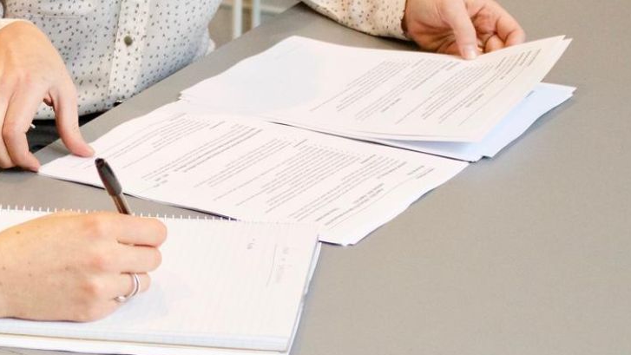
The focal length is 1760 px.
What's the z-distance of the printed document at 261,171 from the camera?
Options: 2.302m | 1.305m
1.305m
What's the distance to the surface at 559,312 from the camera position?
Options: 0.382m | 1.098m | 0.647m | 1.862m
1.098m
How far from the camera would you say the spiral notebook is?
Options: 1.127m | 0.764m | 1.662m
1.127m
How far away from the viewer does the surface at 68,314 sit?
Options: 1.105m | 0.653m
1.105m
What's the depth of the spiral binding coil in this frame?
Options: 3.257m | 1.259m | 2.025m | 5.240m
1.259m
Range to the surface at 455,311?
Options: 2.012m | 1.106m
1.106m
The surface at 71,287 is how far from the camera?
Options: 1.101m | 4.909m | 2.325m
1.101m
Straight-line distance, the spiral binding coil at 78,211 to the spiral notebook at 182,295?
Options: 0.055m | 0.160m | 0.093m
0.160m
